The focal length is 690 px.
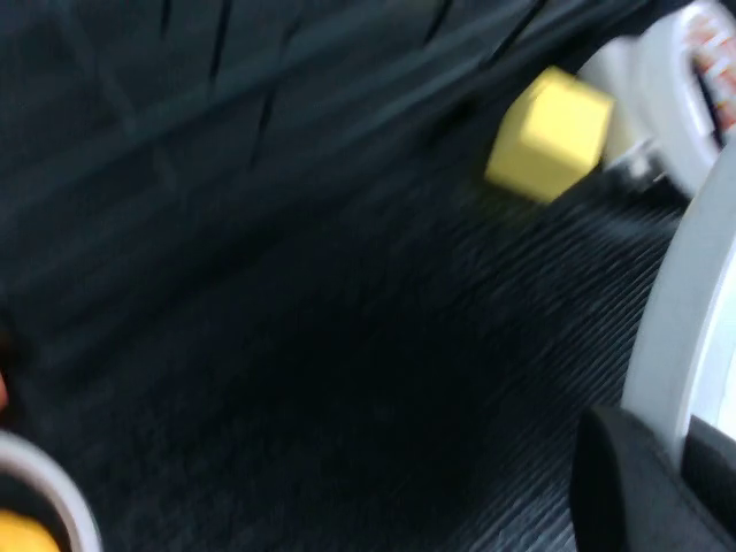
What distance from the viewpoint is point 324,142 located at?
0.323 m

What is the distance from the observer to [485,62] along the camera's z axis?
0.364 metres

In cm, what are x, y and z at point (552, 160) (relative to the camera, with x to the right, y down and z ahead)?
(8.6, -5.7, 31.6)

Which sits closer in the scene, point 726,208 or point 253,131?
point 726,208

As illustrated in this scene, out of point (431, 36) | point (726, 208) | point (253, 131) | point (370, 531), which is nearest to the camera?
point (726, 208)

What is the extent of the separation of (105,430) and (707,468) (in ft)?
0.709

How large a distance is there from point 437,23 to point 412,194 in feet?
0.337

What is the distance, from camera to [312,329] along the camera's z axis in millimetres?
290

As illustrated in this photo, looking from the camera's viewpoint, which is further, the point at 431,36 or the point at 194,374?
the point at 431,36

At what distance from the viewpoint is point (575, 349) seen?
322mm

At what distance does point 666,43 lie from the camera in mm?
335

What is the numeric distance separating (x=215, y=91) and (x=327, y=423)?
0.510 ft

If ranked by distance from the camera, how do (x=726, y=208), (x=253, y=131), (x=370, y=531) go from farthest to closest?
(x=253, y=131)
(x=370, y=531)
(x=726, y=208)

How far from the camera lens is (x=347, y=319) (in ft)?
0.970

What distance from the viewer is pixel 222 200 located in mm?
297

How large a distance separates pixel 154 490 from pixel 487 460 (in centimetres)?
13.3

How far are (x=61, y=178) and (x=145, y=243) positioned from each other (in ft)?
0.140

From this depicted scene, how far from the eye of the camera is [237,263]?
11.41 inches

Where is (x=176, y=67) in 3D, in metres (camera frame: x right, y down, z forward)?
(-0.083, -0.097, 0.310)

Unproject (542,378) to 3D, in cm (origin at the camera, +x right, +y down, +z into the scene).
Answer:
(8.0, 4.2, 31.2)

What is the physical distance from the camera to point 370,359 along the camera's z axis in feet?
0.960

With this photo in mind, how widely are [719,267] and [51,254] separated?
0.245 m

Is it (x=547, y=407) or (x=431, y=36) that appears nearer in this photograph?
(x=547, y=407)
